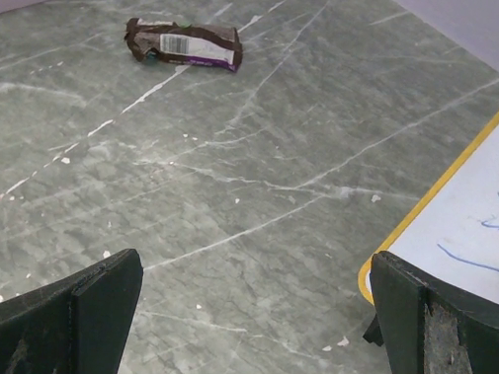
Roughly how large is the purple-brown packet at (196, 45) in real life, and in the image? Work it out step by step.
Actual size ≈ 13.2 cm
Edge pixels: (124, 37), (242, 50)
Apparent size = sqrt((242 - 124)^2 + (50 - 37)^2) = 119 px
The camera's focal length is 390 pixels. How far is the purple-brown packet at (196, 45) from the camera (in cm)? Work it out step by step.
Depth = focal length * actual size / apparent size = 390 * 13.2 / 119 = 43.3 cm
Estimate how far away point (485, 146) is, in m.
0.295
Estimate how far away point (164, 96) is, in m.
0.429
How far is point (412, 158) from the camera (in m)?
0.421
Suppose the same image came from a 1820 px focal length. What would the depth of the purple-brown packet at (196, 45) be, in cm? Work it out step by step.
Depth = focal length * actual size / apparent size = 1820 * 13.2 / 119 = 201.9 cm
